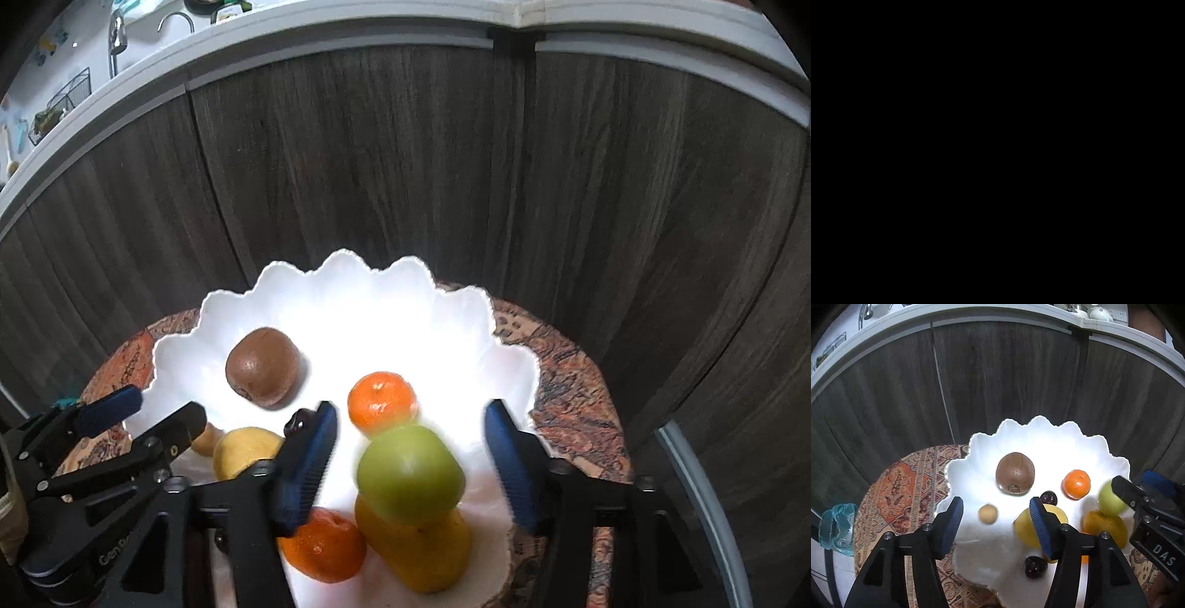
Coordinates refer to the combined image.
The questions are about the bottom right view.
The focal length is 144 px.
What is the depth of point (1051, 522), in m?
0.084
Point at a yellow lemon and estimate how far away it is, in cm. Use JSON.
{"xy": [1025, 525], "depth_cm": 14.1}
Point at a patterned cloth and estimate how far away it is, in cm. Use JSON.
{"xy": [909, 480], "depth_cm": 23.8}
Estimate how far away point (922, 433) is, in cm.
37.0
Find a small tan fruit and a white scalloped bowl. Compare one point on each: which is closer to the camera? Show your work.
Small tan fruit: pixel (987, 513), depth: about 17.6 cm
White scalloped bowl: pixel (1045, 435), depth: about 24.3 cm
Compare the depths: 17.6 < 24.3
Answer: small tan fruit
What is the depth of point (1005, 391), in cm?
36.8
